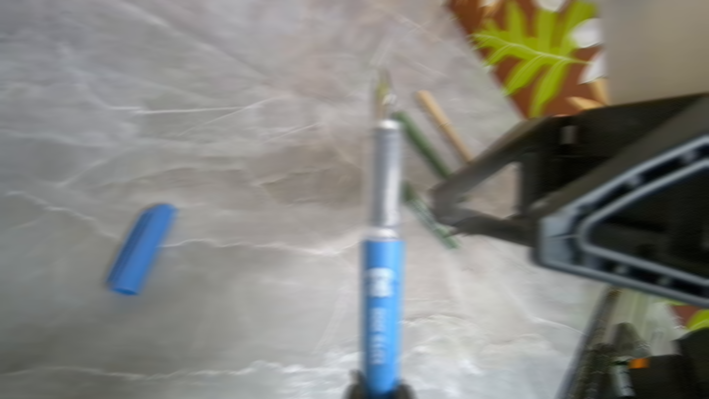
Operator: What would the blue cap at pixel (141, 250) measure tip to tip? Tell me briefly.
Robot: I'd put the blue cap at pixel (141, 250) at 57 mm.
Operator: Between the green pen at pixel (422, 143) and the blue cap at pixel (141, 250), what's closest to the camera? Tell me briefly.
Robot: The blue cap.
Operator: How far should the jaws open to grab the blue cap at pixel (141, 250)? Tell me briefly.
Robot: Around 21 mm across.
